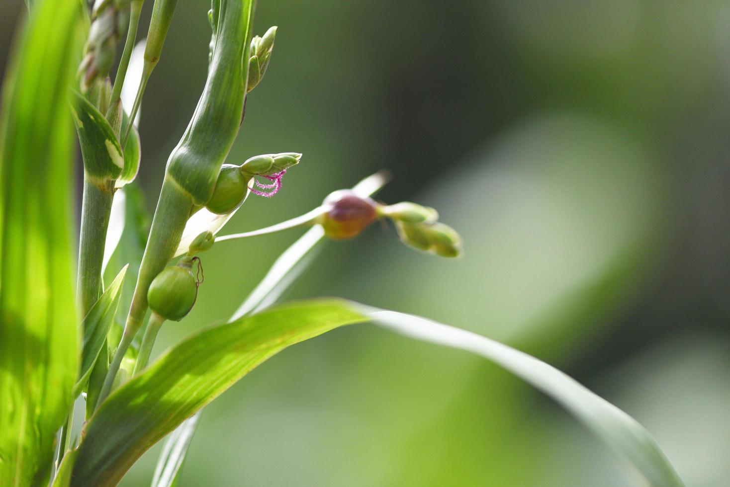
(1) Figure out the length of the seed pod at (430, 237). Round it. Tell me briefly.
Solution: About 1 cm, I think.
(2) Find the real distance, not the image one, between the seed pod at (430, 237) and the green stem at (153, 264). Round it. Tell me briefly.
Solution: 5 cm
